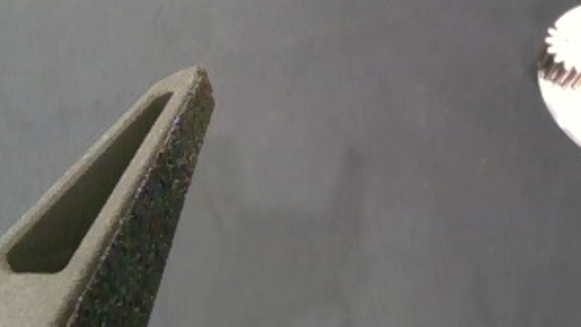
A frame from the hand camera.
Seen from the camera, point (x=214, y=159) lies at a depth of 412 millimetres.
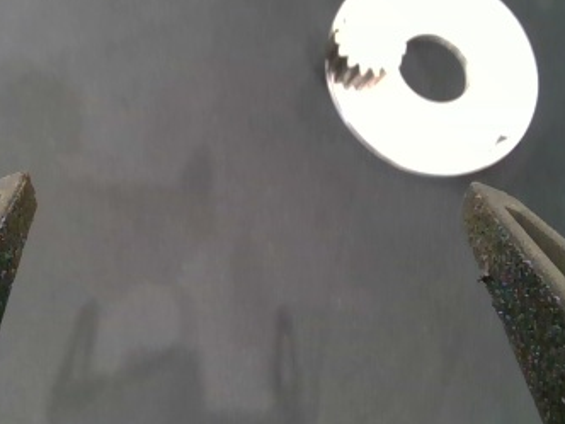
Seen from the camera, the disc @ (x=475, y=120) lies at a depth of 364 millimetres.
